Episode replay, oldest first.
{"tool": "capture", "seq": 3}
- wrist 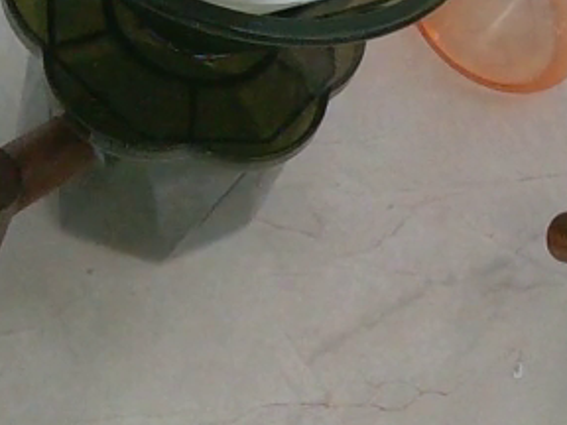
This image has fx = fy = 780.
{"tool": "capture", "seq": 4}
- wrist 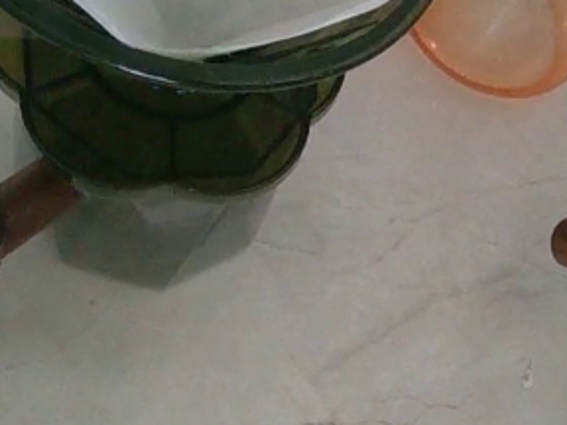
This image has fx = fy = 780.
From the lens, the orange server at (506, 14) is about 37.9 cm away.
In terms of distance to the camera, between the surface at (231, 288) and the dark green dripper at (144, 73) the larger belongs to the surface at (231, 288).
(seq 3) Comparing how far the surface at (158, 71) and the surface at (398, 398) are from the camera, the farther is the surface at (398, 398).
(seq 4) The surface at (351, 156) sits 33.5 cm from the camera.
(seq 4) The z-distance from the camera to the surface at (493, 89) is 35.7 cm.
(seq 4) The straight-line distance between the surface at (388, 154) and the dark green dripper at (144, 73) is 21.4 cm.
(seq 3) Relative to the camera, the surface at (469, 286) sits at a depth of 32.9 cm.
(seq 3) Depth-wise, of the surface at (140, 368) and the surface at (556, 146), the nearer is the surface at (140, 368).
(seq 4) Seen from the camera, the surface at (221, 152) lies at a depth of 21.3 cm.
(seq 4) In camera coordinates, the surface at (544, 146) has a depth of 36.1 cm.
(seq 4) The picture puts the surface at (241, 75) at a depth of 14.1 cm.
